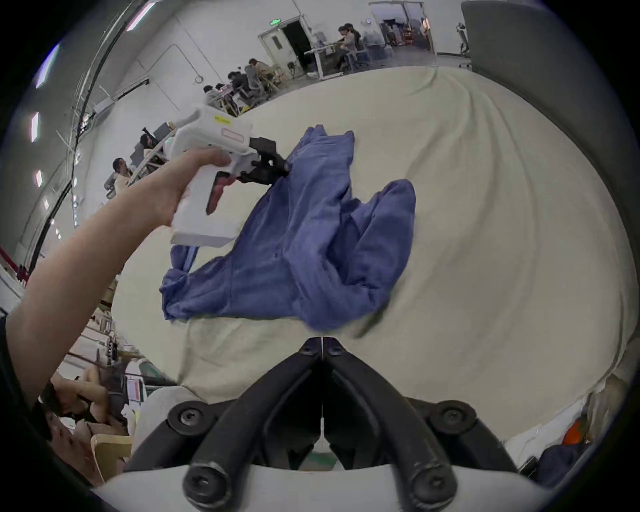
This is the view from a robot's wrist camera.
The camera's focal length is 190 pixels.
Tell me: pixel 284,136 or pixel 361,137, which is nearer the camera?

Should be pixel 361,137.

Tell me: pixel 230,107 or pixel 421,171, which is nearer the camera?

Should be pixel 421,171.

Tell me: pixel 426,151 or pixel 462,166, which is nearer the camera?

Should be pixel 462,166.

